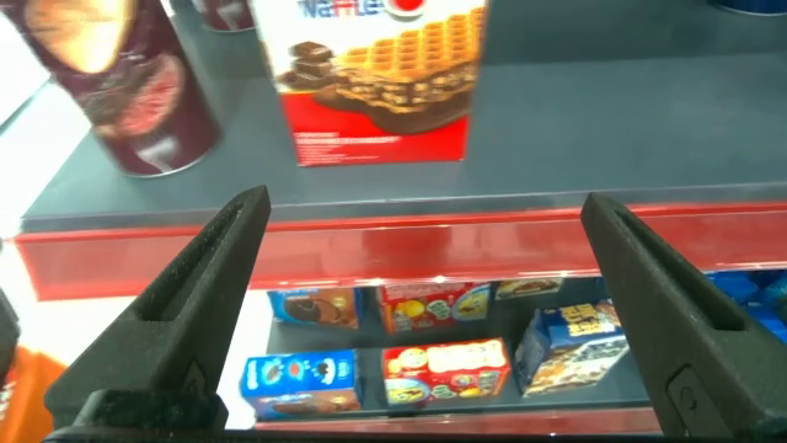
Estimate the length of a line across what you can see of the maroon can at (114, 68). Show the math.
Real size ≈ 6.0 cm
Edges: (75, 98), (171, 26)
Size in pixels = √((171 - 75)² + (98 - 26)²) = 120 px
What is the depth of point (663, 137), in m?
0.240
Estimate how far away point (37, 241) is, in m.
0.210
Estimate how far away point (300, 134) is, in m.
0.220
